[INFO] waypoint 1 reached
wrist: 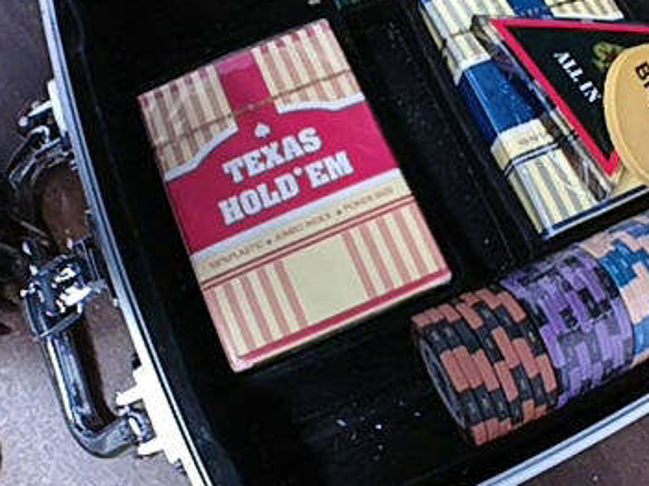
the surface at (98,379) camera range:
0.193 m.
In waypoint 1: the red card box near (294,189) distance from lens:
0.178 m.
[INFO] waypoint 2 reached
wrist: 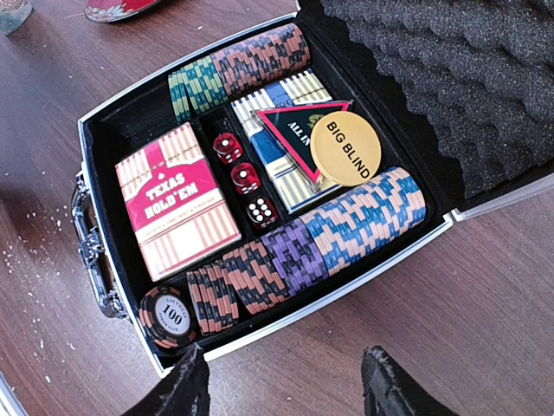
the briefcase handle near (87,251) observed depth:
0.177 m.
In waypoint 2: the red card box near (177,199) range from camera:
0.180 m.
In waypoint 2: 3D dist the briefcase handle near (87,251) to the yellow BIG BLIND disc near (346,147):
0.190 m.
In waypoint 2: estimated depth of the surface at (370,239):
0.155 m.
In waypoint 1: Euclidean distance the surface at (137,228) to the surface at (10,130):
0.089 m.
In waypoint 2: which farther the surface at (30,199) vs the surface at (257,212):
The surface at (30,199).
